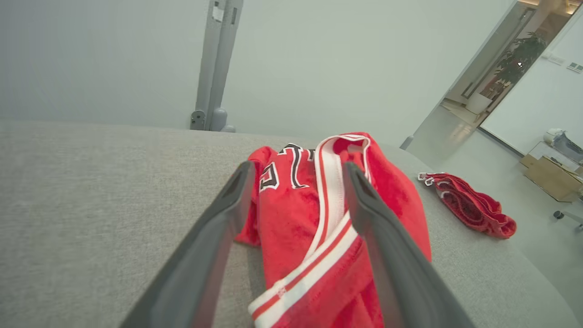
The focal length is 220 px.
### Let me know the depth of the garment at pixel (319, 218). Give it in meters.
0.167 m

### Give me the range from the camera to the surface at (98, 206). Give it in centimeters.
18.4 cm

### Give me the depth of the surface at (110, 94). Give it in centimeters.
49.9 cm

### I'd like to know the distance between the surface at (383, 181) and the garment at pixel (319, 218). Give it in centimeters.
7.2 cm

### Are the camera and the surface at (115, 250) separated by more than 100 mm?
yes

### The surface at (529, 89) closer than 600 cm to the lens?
yes

